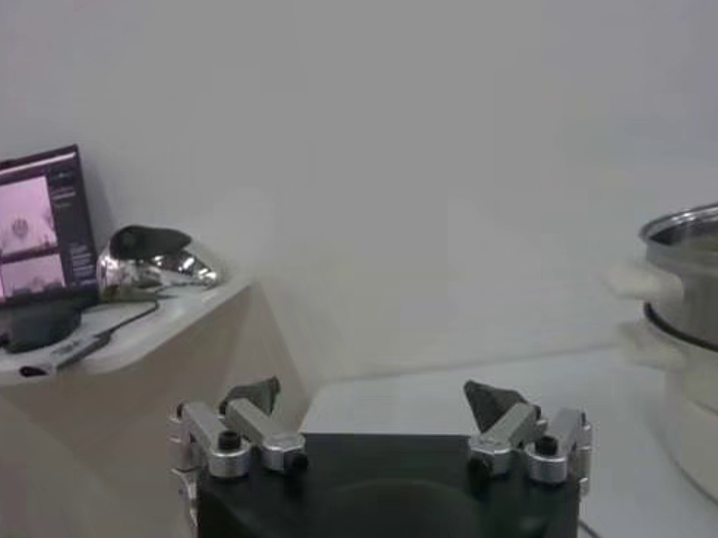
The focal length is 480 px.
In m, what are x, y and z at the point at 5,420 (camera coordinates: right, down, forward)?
(-0.698, 0.298, 0.934)

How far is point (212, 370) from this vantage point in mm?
841

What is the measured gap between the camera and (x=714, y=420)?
37.1cm

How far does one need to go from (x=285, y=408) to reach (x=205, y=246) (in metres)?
0.308

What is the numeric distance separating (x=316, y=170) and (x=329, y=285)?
18.3 cm

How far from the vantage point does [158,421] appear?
2.890 feet

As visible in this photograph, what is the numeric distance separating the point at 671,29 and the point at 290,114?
53.2cm

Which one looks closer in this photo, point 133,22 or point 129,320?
point 129,320

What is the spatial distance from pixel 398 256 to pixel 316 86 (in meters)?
0.283

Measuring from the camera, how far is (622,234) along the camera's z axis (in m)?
0.689

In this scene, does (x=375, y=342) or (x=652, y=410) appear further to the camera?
(x=375, y=342)

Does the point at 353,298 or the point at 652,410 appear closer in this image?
the point at 652,410

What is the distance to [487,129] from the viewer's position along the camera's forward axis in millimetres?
692

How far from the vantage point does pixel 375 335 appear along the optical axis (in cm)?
77.9

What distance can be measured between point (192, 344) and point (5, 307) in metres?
0.326

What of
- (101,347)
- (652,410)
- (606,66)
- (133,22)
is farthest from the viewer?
(133,22)

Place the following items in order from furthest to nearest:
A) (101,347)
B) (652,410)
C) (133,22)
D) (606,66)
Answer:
(133,22)
(606,66)
(652,410)
(101,347)

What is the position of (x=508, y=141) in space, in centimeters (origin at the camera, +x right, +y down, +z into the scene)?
(21.4, -18.3, 69.0)

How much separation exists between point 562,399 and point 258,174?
0.543 meters

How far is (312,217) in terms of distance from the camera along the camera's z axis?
75.8 cm

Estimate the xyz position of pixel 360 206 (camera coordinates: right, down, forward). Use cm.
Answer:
(0.2, -9.5, 74.3)

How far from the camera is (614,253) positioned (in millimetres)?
696

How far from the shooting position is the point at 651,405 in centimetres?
55.1
